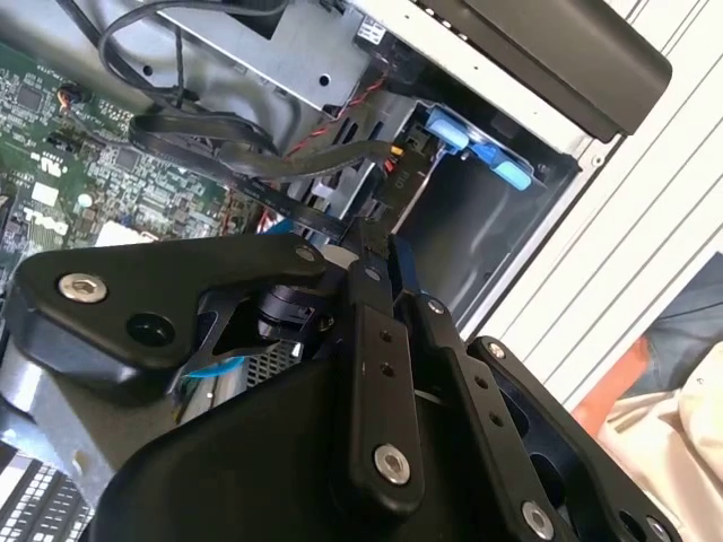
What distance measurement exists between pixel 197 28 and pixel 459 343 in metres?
0.17

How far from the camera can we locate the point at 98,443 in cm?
6.1

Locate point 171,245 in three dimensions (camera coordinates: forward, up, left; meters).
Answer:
(0.089, 0.005, 0.038)

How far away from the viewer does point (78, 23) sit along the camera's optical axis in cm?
25.0

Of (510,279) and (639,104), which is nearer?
(639,104)

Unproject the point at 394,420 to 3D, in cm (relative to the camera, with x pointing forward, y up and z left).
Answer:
(7.2, -2.4, -0.6)

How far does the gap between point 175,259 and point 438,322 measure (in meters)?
0.07

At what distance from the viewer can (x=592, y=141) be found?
6.48 inches

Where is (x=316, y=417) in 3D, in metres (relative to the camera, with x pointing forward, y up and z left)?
(0.076, -0.025, 0.007)

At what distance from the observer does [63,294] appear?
2.63 inches

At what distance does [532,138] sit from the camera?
0.17 metres

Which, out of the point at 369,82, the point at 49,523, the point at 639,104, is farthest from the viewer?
the point at 49,523

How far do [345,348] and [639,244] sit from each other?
39.9 centimetres

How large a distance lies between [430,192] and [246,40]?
14.2 centimetres

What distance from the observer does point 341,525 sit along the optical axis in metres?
0.06

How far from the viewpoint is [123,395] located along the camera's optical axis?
0.07 meters

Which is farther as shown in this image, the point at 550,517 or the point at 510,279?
the point at 510,279

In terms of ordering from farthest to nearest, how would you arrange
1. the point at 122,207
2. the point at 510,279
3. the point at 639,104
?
the point at 122,207 → the point at 510,279 → the point at 639,104

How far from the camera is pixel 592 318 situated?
0.43 meters

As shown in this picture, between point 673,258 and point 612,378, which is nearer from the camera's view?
point 673,258

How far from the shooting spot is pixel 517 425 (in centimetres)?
10.4

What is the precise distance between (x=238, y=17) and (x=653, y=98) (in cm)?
16.8

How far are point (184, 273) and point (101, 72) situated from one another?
25.3 centimetres
